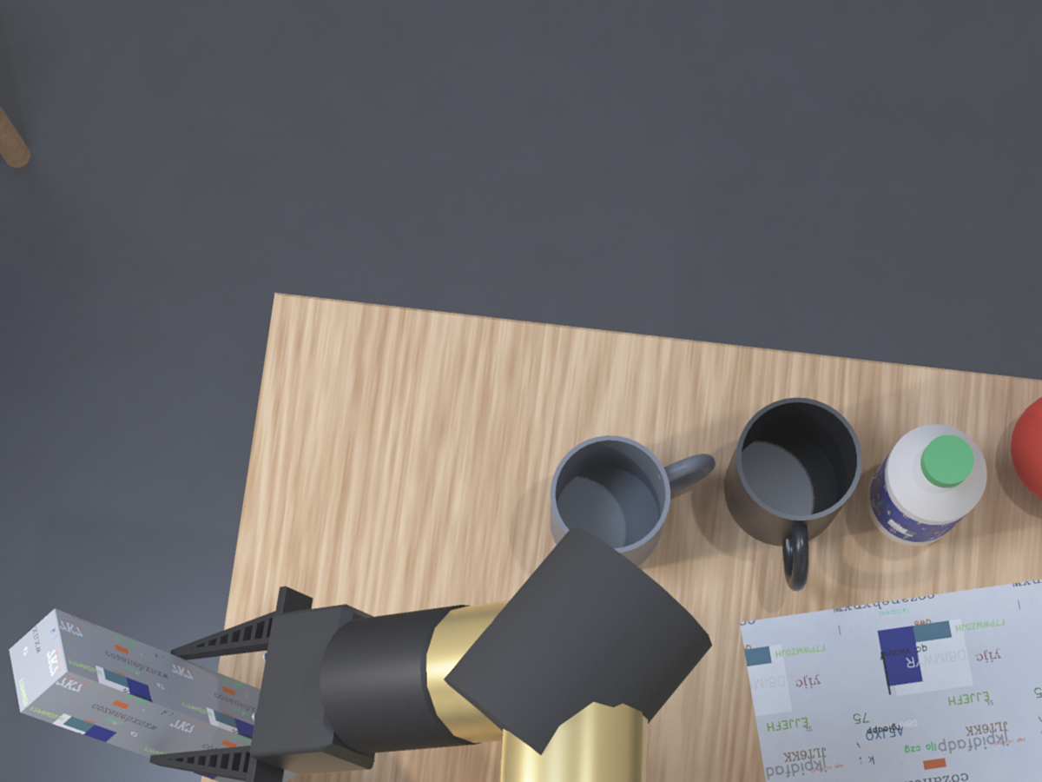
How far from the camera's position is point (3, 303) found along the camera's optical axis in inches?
94.46

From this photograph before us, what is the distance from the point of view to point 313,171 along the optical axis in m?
2.431

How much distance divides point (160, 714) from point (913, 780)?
48.4cm

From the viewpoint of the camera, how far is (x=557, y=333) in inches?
58.75

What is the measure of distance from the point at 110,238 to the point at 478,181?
40.3cm

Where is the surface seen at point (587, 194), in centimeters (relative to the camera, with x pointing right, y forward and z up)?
(7.2, 242.2, 21.3)

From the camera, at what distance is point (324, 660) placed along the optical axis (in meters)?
1.171

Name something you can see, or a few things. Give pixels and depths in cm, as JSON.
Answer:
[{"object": "mug", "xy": [619, 493], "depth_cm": 146.3}]

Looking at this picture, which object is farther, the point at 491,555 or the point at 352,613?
the point at 491,555

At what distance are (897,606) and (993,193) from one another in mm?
1067

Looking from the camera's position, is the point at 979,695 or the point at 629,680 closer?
the point at 629,680

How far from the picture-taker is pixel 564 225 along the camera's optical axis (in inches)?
95.05

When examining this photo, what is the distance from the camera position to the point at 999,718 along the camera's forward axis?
1430 millimetres

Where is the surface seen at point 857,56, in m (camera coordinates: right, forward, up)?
(0.370, 2.457, 0.367)

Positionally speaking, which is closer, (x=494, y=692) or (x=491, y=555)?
(x=494, y=692)

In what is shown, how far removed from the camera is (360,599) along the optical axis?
4.763 ft

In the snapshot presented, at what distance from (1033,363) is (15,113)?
3.726 feet

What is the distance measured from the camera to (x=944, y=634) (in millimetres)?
1443
